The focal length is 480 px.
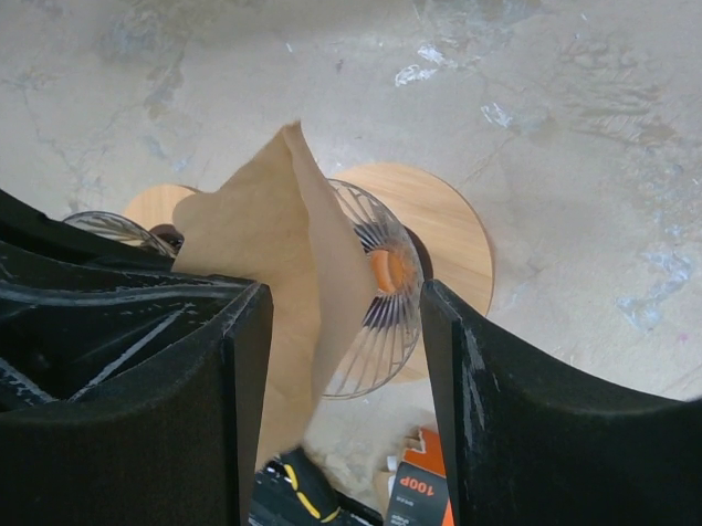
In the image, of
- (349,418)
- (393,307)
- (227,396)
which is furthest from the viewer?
(349,418)

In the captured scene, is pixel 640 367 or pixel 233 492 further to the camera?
pixel 640 367

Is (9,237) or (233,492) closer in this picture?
(233,492)

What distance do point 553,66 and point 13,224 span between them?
34.7 centimetres

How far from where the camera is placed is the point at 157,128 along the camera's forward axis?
491mm

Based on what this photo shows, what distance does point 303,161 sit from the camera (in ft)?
0.512

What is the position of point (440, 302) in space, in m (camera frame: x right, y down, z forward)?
(0.023, 0.010, 0.125)

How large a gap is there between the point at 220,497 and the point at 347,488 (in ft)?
1.271

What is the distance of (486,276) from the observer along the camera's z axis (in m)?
0.238

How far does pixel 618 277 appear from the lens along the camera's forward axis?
34.1 centimetres

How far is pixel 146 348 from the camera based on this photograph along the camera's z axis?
150 millimetres

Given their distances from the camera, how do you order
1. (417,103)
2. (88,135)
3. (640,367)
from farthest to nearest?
(88,135), (417,103), (640,367)

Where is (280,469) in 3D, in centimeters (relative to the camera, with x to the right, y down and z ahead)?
(-6.8, 19.8, 45.6)

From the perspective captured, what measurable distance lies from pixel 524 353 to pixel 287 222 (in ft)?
0.284

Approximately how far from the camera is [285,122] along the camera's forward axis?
433 millimetres

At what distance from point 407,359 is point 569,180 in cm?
19.3

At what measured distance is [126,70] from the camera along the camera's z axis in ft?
1.653

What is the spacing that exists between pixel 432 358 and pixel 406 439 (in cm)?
29.9

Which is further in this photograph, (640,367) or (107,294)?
(640,367)

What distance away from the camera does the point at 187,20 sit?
46.9cm

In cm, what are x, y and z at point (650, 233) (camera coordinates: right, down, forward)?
(20.6, -2.0, 33.1)

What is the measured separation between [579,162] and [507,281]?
99 millimetres

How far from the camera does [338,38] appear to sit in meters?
0.409
